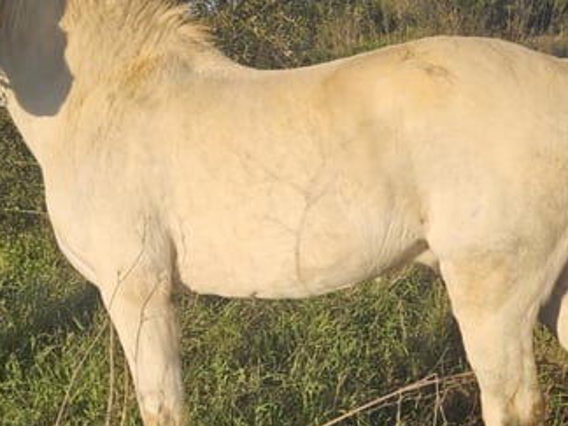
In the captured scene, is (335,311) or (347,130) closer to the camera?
(347,130)

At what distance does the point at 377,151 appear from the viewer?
2.36 metres

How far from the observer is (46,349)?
12.8 feet

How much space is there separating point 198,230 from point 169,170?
0.81 feet

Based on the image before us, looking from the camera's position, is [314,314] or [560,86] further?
[314,314]

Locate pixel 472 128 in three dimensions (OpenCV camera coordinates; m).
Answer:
(0.59, -0.27, 2.30)

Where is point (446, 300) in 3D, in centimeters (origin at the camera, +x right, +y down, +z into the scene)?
(104, 58, 461)

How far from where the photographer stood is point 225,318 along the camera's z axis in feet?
14.1

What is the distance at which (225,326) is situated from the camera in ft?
13.8

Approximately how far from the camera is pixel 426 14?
436 inches

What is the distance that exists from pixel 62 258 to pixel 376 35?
6.03 m

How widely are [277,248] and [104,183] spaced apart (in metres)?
0.69

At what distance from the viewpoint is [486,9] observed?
1069 centimetres

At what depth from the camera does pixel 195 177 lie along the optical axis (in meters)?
2.47

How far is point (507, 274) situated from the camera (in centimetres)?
236

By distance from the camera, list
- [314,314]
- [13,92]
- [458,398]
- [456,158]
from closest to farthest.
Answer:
[456,158] < [13,92] < [458,398] < [314,314]

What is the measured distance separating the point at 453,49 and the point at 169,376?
5.03ft

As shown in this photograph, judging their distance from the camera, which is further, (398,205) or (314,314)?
(314,314)

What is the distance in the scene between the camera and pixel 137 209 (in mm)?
2482

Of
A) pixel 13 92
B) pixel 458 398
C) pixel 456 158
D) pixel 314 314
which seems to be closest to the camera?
pixel 456 158

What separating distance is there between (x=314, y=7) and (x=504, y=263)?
471 centimetres

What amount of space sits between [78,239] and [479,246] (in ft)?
4.78

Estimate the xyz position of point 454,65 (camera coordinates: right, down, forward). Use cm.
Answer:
(56, -49, 239)
